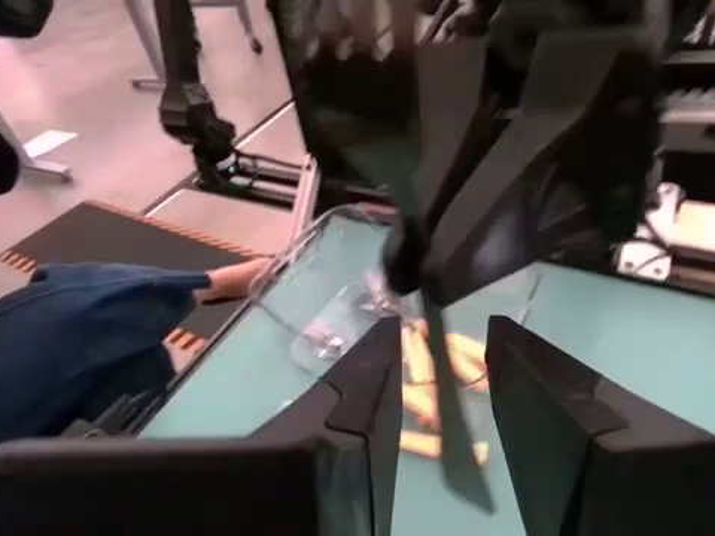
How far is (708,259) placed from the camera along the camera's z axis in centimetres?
52.5

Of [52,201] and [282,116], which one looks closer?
[52,201]

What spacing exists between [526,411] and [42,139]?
363.3 centimetres

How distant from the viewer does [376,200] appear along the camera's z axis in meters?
0.746

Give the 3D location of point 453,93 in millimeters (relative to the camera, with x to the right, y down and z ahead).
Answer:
(29, -53, 144)

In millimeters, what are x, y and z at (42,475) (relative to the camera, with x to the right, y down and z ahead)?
(-23, 15, 38)

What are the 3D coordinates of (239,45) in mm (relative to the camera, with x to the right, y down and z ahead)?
(-888, -1687, 3749)

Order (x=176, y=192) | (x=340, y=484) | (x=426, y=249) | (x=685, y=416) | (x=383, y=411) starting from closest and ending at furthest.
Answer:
1. (x=340, y=484)
2. (x=383, y=411)
3. (x=426, y=249)
4. (x=685, y=416)
5. (x=176, y=192)

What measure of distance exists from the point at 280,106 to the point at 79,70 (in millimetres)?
2091

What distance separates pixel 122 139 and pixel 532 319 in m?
2.927

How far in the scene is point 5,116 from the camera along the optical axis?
3370 millimetres

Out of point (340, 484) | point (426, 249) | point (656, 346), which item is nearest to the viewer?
point (340, 484)

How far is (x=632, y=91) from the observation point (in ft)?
0.388

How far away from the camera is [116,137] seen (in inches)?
114.92

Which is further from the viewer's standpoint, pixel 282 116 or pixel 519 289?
pixel 282 116

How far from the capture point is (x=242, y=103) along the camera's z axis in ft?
9.598

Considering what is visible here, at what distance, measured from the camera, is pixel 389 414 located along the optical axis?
0.275 feet

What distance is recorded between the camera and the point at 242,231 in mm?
2072

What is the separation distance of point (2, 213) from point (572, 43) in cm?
292.1

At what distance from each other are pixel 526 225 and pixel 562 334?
0.443 metres

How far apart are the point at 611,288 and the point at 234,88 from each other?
301.6 centimetres

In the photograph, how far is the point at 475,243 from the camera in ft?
0.356

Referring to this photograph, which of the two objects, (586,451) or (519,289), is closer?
(586,451)
